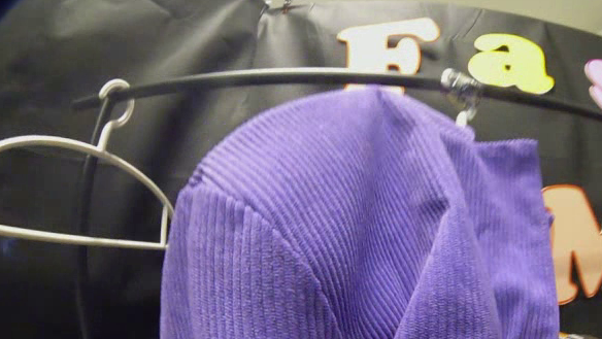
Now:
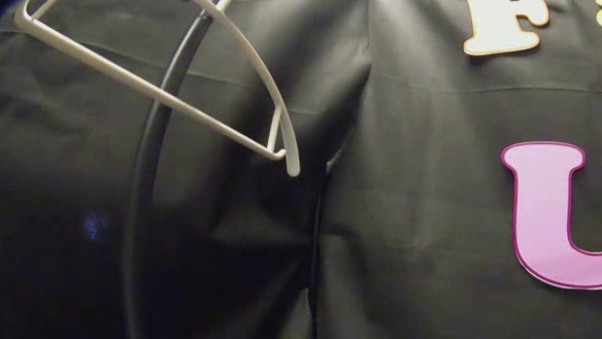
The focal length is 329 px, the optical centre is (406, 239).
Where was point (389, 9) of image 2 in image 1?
[276, 52]
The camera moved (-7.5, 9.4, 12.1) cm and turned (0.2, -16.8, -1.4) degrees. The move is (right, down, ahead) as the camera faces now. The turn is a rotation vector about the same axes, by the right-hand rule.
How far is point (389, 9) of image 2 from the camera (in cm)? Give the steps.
Match in image 1: (276, 52)
Lens distortion: too large to triangulate
Depth ≈ 65.3 cm
